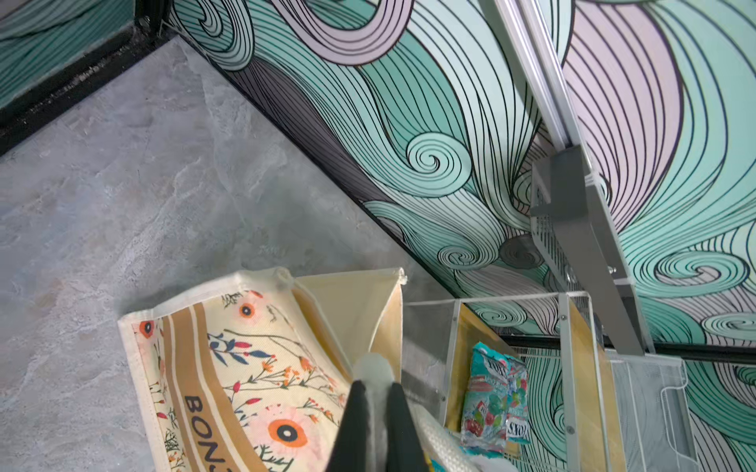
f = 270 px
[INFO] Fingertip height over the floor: 353 millimeters.
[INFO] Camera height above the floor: 430 millimeters.
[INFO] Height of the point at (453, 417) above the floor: 165 millimeters.
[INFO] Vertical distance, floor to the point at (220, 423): 188 millimeters.
